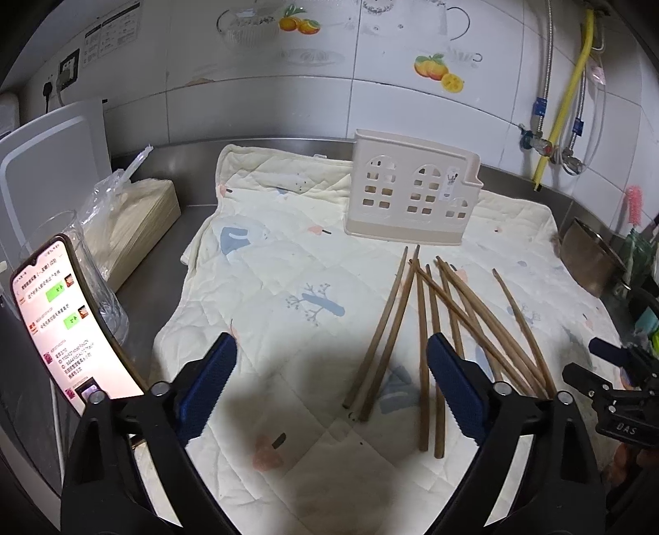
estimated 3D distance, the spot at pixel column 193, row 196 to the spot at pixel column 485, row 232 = 52 cm
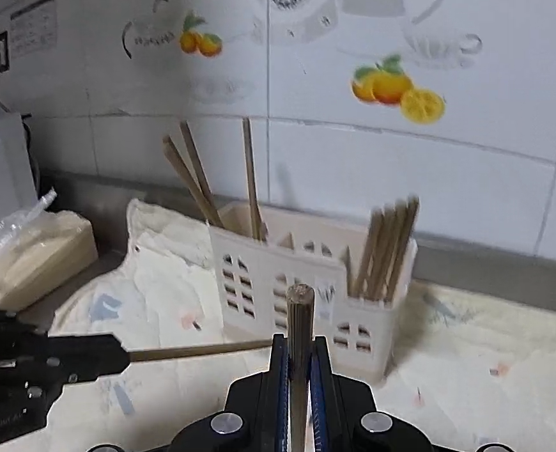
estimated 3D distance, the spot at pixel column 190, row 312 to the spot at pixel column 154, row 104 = 27 cm
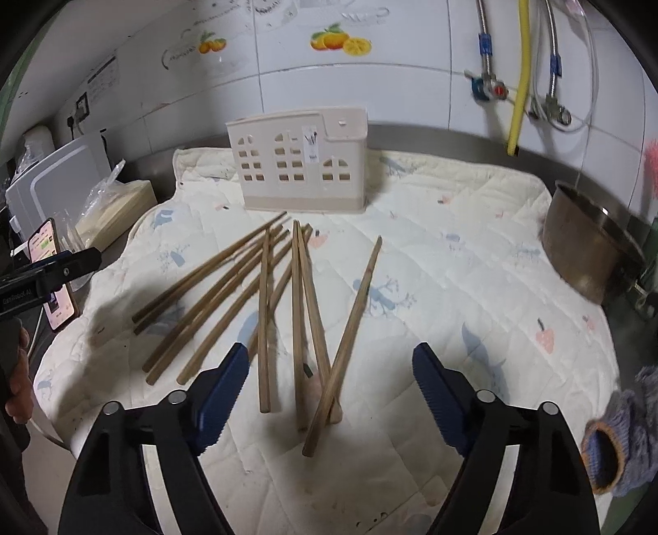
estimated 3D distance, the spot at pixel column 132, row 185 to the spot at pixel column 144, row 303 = 38 cm
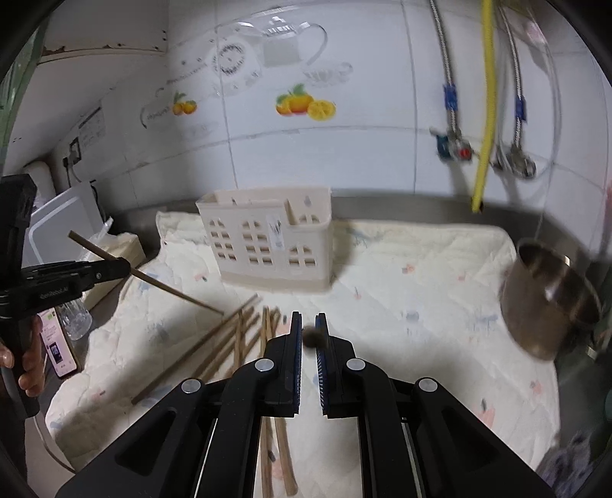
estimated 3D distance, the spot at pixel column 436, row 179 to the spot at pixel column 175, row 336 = 46 cm
